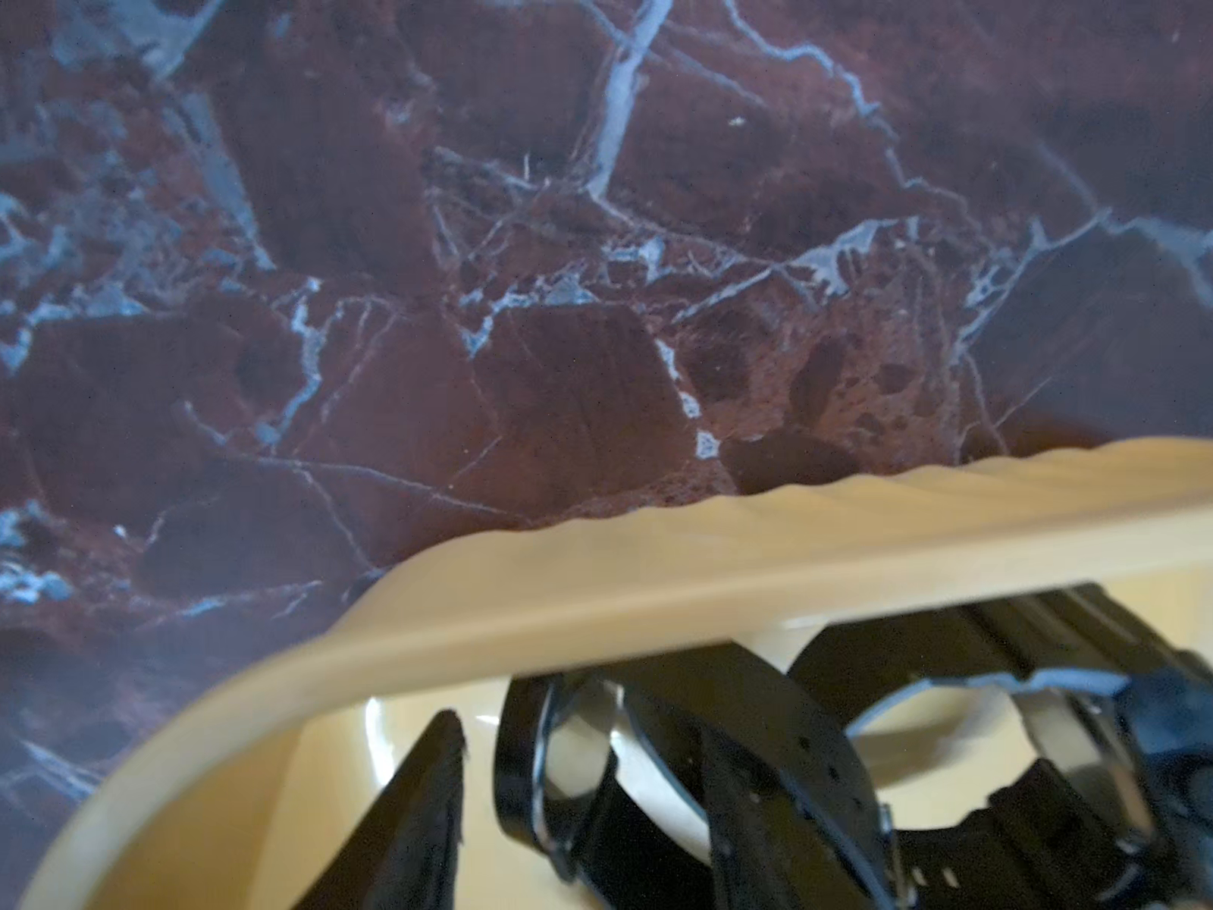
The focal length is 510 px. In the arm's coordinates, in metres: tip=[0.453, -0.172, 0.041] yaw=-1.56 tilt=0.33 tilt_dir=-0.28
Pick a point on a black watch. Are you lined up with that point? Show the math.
Black watch: pixel (541, 771)
Spot straight below the gripper: (589, 741)
Gap right in the image: about -0.009 m
Gap up in the image: about 0.003 m
Image right, in the arm's axes = (cos(yaw), sin(yaw)) = (cos(-1.56), sin(-1.56)) = (0.011, -1.000)
Image up, in the arm's axes = (-sin(yaw), cos(yaw)) = (1.000, 0.011)
Move = gap right * image right + gap up * image up = -0.009 * (0.011, -1.000) + 0.003 * (1.000, 0.011) = (0.003, 0.009) m
Goal = tip + move = (0.453, -0.172) + (0.003, 0.009) = (0.456, -0.163) m
Length of the move = sqrt(0.003^2 + 0.009^2) = 0.009 m
Lined up (within 0.02 m)? 0.009 < 0.02, so yes
